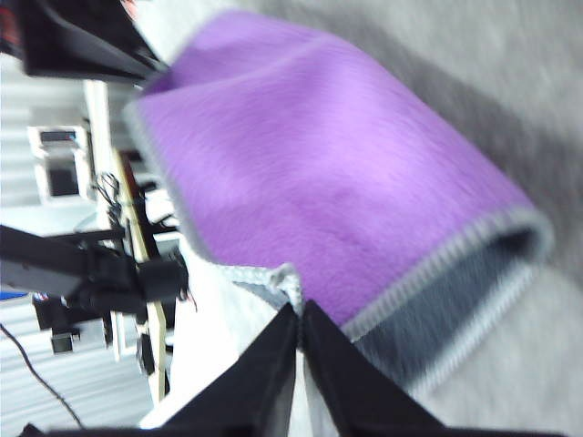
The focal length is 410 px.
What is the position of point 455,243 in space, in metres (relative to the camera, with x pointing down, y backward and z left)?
(0.008, -0.128, -0.048)

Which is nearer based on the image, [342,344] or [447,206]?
[342,344]

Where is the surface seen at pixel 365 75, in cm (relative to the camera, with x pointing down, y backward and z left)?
(-6.1, -17.6, -2.8)

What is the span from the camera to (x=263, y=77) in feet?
0.690

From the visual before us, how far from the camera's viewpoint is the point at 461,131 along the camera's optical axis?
146mm

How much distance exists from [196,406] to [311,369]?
0.112 ft

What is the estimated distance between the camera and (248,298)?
1.196 feet

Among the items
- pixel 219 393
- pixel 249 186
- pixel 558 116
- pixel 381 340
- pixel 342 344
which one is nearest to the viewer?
pixel 219 393

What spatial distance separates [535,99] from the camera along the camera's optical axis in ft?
0.400

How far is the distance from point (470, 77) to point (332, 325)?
9.7cm

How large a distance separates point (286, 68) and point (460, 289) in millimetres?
132

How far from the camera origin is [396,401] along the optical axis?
0.073m

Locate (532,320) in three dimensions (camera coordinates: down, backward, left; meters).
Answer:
(0.032, -0.130, -0.073)

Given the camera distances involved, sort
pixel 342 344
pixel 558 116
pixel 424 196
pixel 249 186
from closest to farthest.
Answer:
1. pixel 342 344
2. pixel 558 116
3. pixel 424 196
4. pixel 249 186

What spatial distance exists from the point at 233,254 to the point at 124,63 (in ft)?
0.501

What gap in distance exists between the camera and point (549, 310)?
12.5 centimetres

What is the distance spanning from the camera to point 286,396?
90 millimetres

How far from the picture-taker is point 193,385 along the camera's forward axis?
61.4 cm

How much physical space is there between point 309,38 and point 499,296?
15.2 centimetres

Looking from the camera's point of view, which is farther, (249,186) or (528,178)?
(249,186)

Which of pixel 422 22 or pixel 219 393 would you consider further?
pixel 422 22

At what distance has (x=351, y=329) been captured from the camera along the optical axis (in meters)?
0.137

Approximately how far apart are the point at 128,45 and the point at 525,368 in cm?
25.9
